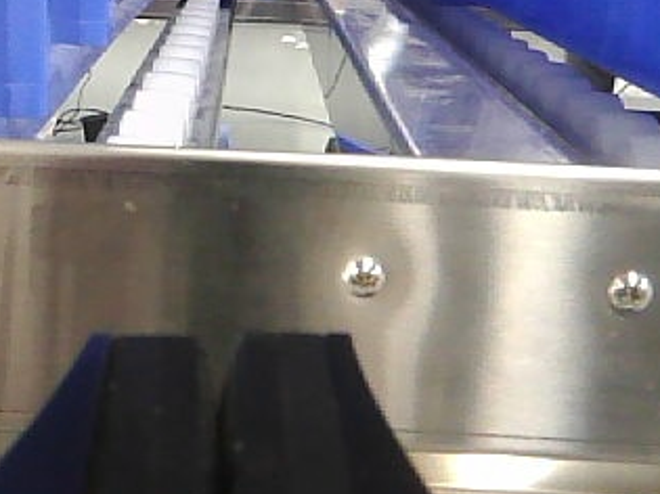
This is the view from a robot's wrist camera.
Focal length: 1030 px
Comparing pixel 340,201 with pixel 57,457, the nearer to the camera is pixel 57,457.
When pixel 596,407 and pixel 403,486 are compared by distance to the camera, the closer is pixel 403,486.
The actual distance between pixel 434,3 and pixel 403,486 is close to 606 millimeters.
The segment joining pixel 57,457 and pixel 520,256 has a length of 165 millimeters.
The camera's distance to pixel 434,3 is greater than its distance to pixel 520,256 by 426 millimeters.
The camera depth at pixel 434,262 is 239 millimeters.
The segment joining pixel 340,201 and pixel 596,407 has a length of 76 millimeters.
